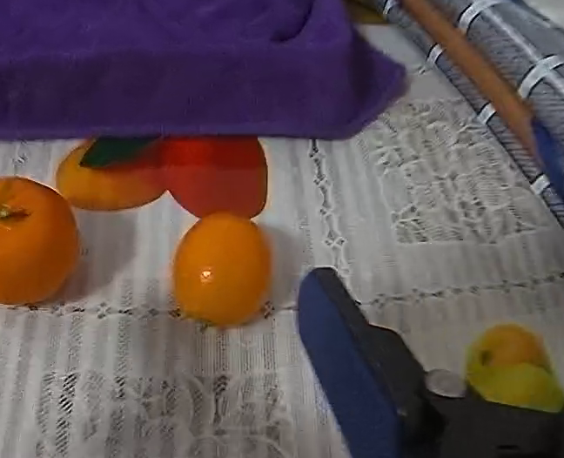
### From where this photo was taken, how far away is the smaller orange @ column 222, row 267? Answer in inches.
6.3

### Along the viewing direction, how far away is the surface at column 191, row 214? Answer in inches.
7.8

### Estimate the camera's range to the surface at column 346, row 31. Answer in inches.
8.6

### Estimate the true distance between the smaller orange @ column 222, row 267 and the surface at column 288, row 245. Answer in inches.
1.6

